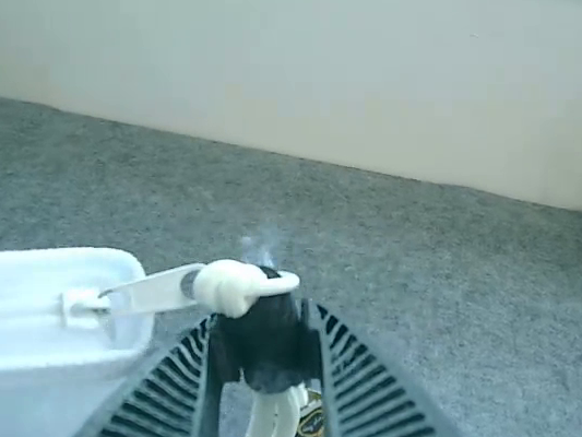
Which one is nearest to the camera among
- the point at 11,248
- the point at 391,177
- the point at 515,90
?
the point at 11,248

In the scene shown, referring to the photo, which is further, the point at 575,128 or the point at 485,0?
the point at 575,128

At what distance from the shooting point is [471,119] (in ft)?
1.665

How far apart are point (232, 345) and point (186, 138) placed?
1.503 ft

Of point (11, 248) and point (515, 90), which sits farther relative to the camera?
point (515, 90)

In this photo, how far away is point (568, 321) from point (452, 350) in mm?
118

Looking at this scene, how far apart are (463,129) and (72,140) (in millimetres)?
408

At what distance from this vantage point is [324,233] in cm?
45.6

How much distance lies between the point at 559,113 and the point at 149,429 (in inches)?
20.34

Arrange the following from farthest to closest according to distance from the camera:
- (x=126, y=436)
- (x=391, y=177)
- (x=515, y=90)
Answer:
1. (x=391, y=177)
2. (x=515, y=90)
3. (x=126, y=436)

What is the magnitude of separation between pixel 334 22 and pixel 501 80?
0.173 m

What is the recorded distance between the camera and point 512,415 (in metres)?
0.331

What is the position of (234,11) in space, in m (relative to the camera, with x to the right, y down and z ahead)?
(-0.054, -0.197, 0.473)

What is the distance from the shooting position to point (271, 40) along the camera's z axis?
48.7 cm

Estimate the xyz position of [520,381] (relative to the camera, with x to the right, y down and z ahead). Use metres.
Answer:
(0.167, 0.119, 0.353)

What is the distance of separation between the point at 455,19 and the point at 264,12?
0.177 meters

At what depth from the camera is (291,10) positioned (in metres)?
0.465

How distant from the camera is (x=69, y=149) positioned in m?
0.506

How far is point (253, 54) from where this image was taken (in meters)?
0.498

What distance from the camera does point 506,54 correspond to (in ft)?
1.513

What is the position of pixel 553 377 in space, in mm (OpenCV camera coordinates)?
(195, 118, 360)

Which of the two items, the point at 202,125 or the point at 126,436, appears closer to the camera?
the point at 126,436

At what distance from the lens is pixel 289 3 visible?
46.2 cm
